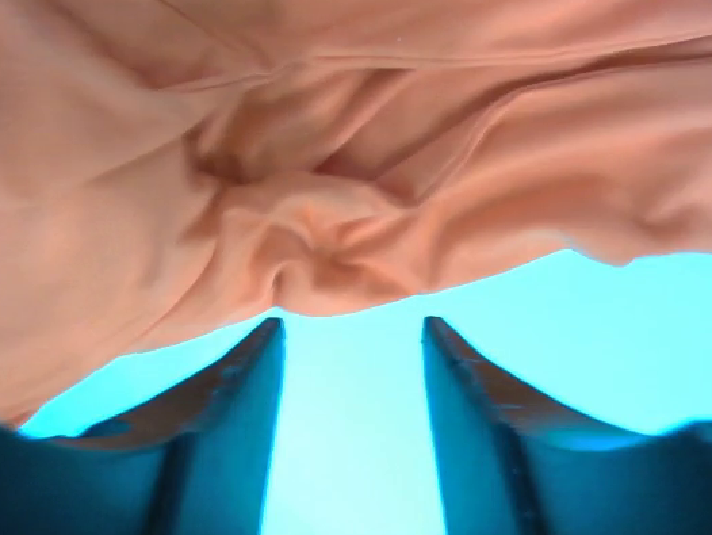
1. Depth estimate for the spot at [654, 286], please. (Unit: centimetres) Round it.
23
2. Which one is more distant from the lens: the spot at [387, 247] or the spot at [175, 490]?
spot at [387, 247]
3. Judge whether the spot at [584, 374] lies more than 70cm away from the camera. (yes/no)
No
4. How much distance separates the camera from the spot at [359, 431]? (Unit: centimetres) Round it.
29
5. closer to camera: the spot at [191, 289] or the spot at [41, 404]?
spot at [191, 289]
